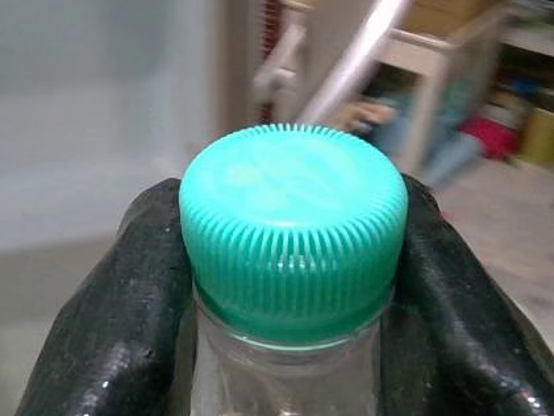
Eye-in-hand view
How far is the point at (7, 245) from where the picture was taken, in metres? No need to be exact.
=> The depth is 0.34m.
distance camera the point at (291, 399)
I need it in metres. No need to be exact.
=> 0.08m.
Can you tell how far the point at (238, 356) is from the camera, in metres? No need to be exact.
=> 0.07m or so.
